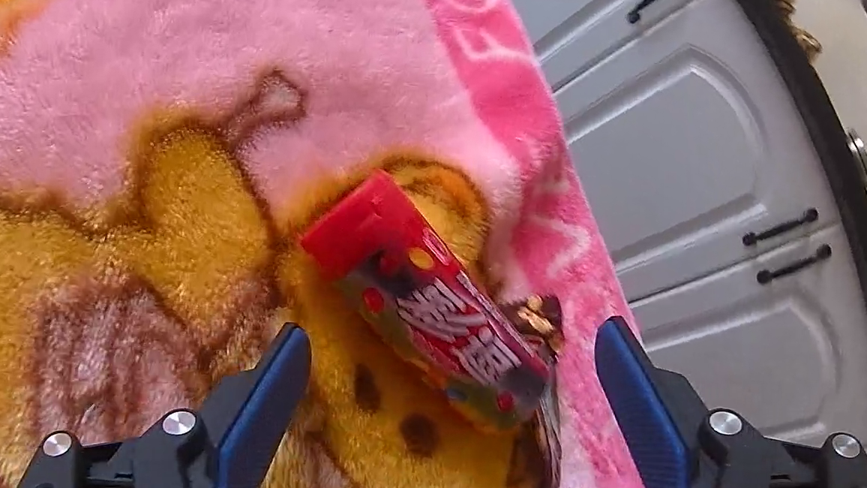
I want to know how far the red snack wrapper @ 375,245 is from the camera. 12.7 centimeters
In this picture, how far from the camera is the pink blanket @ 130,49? 12.0 centimeters
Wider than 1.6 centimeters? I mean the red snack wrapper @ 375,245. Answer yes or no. Yes
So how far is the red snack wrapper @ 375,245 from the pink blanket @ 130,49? 10.8 centimeters
